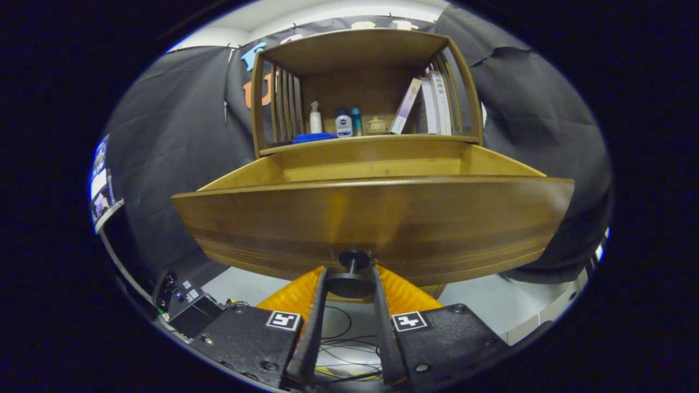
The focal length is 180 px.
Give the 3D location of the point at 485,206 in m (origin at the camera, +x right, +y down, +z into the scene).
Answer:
(0.106, 0.003, 0.116)

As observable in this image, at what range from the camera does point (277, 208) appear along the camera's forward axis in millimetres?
141

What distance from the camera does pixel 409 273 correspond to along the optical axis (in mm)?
159

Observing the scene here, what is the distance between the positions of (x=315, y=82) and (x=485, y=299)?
106.8 cm

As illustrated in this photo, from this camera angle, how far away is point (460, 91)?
378 millimetres

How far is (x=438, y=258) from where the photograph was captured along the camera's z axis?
0.15 meters

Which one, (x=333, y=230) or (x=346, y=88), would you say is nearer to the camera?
(x=333, y=230)

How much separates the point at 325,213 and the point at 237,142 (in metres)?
1.23

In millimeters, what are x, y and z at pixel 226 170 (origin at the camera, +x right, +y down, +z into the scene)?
(-843, -252, 946)

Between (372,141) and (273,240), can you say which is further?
(372,141)

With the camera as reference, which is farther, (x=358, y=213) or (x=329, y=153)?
(x=329, y=153)

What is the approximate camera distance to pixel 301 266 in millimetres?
173

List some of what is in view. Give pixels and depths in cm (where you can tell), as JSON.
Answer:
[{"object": "small white bottle", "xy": [344, 125], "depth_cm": 61.0}, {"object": "wooden drawer", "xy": [377, 218], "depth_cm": 13.2}, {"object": "dark box", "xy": [183, 301]}, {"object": "small lidded pot", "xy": [376, 125], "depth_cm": 56.4}, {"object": "white pump bottle", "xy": [315, 119], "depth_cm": 60.6}]

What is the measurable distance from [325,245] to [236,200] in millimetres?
100

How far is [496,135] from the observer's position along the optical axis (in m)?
0.71

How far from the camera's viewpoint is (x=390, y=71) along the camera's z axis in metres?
0.52

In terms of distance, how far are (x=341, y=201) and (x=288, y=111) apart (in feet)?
1.93

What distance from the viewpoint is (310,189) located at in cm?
12.6
